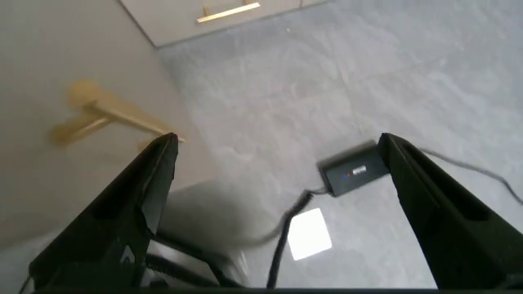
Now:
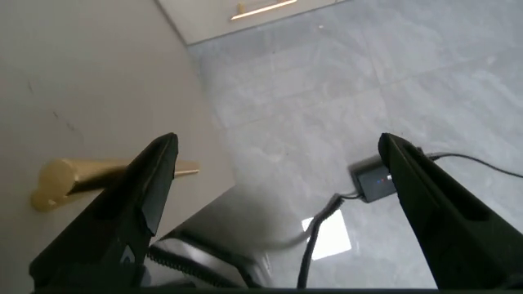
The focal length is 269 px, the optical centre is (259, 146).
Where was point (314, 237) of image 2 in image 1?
[285, 233]
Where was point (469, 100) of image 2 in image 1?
[426, 98]
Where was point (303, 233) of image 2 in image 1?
[275, 229]
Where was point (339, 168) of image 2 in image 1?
[308, 165]
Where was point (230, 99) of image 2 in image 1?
[201, 100]
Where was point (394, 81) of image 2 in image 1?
[357, 81]
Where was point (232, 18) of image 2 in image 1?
[199, 21]
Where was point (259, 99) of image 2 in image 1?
[230, 100]
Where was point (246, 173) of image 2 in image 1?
[218, 172]
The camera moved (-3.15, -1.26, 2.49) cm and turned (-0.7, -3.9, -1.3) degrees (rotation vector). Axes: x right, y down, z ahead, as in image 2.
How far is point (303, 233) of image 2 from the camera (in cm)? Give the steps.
Match in image 1: (275, 229)
Lens distortion: small
Corrected for the turn = (275, 229) rotated by (0.7, 3.9, 1.3) degrees = (292, 226)
Shift in x = 292 - 303 = -11 px
Pixels from centre = 292 - 259 = 33 px
Depth = (focal length * move right - pixels from centre * move ahead) / shift = (269 * (-3.15) - 33 * 2.49) / (-11) = (-847.35 - 82.17) / (-11) = -929.52 / (-11) = 84.5 cm
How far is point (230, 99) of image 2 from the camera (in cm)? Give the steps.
Match in image 1: (201, 100)
Lens distortion: small
Corrected for the turn = (201, 100) rotated by (0.7, 3.9, 1.3) degrees = (221, 96)
Shift in x = 221 - 230 = -9 px, too small to triangulate
Depth by eye: about 84.3 cm
